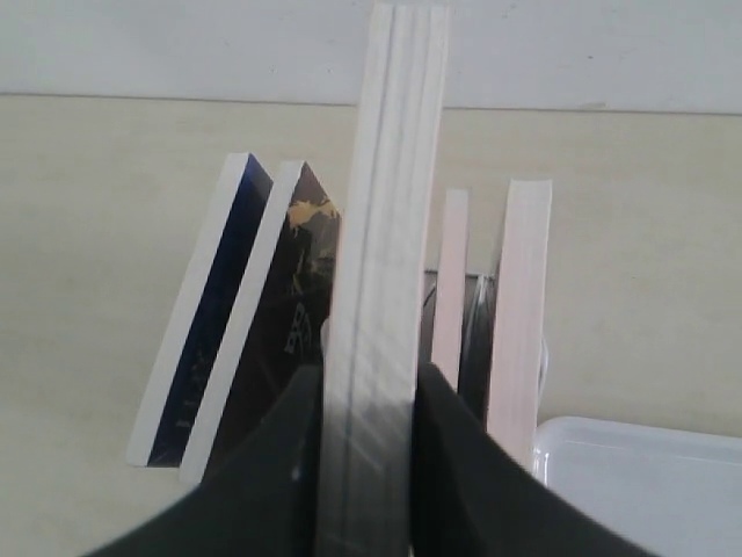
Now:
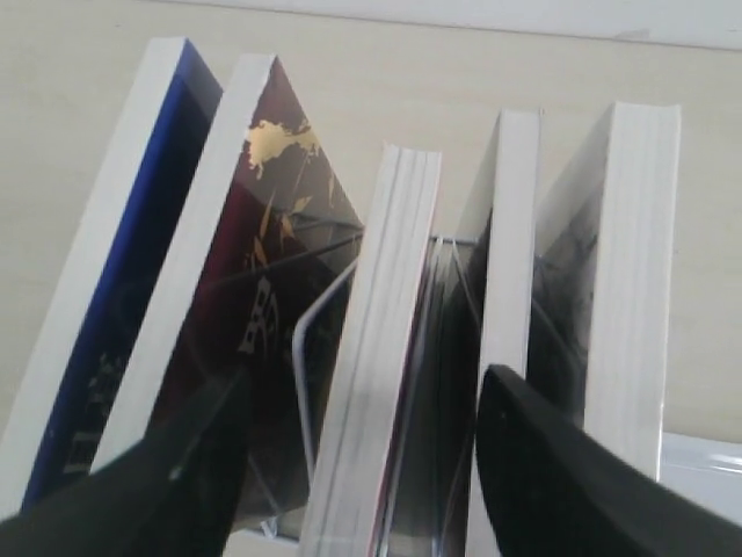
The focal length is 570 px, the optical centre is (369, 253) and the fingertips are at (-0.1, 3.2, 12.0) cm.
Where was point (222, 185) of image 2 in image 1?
[272, 242]
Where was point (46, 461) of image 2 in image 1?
[167, 418]
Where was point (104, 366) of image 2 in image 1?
[200, 358]
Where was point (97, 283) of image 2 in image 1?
[199, 304]
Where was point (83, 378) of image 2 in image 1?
[189, 364]
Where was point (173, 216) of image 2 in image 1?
[243, 262]
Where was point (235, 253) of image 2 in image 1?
[281, 285]
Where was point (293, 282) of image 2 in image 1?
[321, 307]
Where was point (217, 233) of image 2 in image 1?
[269, 273]
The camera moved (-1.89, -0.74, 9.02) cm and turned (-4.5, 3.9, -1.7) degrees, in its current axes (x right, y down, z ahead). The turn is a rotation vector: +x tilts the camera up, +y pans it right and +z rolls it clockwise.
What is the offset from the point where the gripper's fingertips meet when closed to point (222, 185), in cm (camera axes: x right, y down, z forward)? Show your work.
In image 1: (272, 242)
Lens distortion: small
Without the rotation = (272, 242) rotated by (4.5, -3.9, 1.7) degrees = (232, 193)
Parallax in x = 232 - 222 = 10 px
Pixels from centre = 232 - 369 = -137 px
Depth = (focal length * move right - pixels from centre * move ahead) / parallax = (570 * (-1.89) - (-137) * 9.02) / 10 = (-1077.3 - (-1235.74)) / 10 = 158.44 / 10 = 15.8 cm
Right of the camera = (x - centre x) * depth / focal length = (222 - 369) * 15.8 / 570 = -4.1 cm
Down from the camera = (y - centre y) * depth / focal length = (185 - 253) * 15.8 / 570 = -1.9 cm
From the fingertips = (right, down, depth) - fingertips = (-4.1, -1.9, 15.8) - (-0.1, 3.2, 12.0) = (-4.0, -5.1, 3.8) cm
Is that point where the fingertips would close? no
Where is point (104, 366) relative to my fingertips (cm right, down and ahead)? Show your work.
In image 1: (200, 358)
Lens distortion: small
Without the rotation = (200, 358) rotated by (4.5, -3.9, 1.7) degrees = (157, 308)
Parallax in y = 308 - 366 = -58 px
Pixels from centre = 308 - 253 = 55 px
Depth = (focal length * move down - pixels from centre * move ahead) / parallax = (570 * (-0.74) - 55 * 9.02) / (-58) = (-421.8 - 496.1) / (-58) = -917.9 / (-58) = 15.8 cm
Right of the camera = (x - centre x) * depth / focal length = (104 - 369) * 15.8 / 570 = -7.3 cm
Down from the camera = (y - centre y) * depth / focal length = (366 - 253) * 15.8 / 570 = 3.1 cm
From the fingertips = (right, down, depth) - fingertips = (-7.3, 3.1, 15.8) - (-0.1, 3.2, 12.0) = (-7.2, -0.1, 3.8) cm
Is that point where the fingertips would close? no
